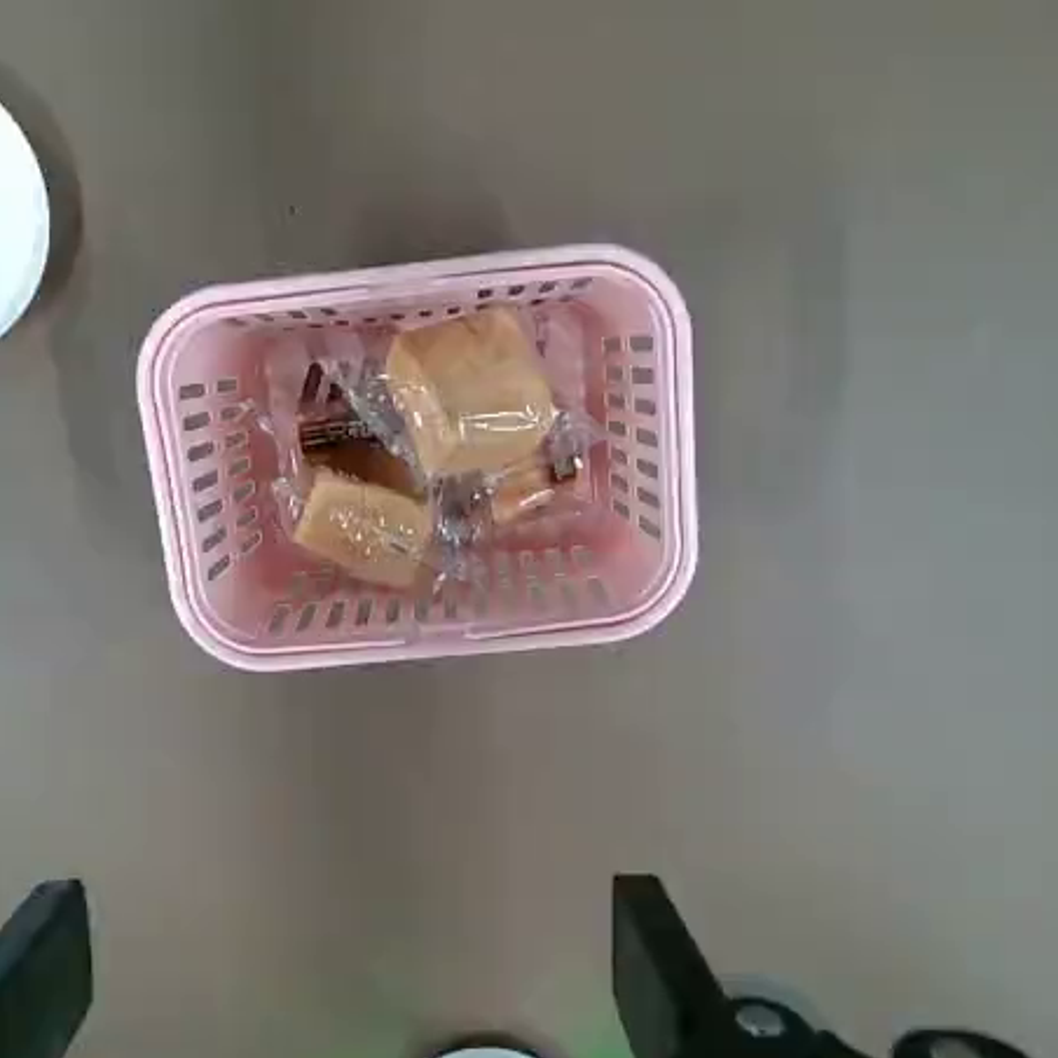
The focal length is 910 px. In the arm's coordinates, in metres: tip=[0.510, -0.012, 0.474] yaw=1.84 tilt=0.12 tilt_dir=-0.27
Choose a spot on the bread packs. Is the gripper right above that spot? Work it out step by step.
Bread packs: pixel (406, 457)
Spot straight below the gripper: (434, 523)
Error right in the image ≈ -0.016 m
Error up in the image ≈ 0.037 m
Image right, in the arm's axes = (cos(yaw), sin(yaw)) = (cos(1.84), sin(1.84)) = (-0.266, 0.964)
Image up, in the arm's axes = (-sin(yaw), cos(yaw)) = (-0.964, -0.266)
Move = error right * image right + error up * image up = -0.016 * (-0.266, 0.964) + 0.037 * (-0.964, -0.266) = (-0.031, -0.025) m
Goal = tip + move = (0.510, -0.012) + (-0.031, -0.025) = (0.479, -0.037) m
Distance to move = sqrt((-0.031)^2 + (-0.025)^2) = 0.040 m
Lined up (within 0.02 m)? 0.040 >= 0.02, so no
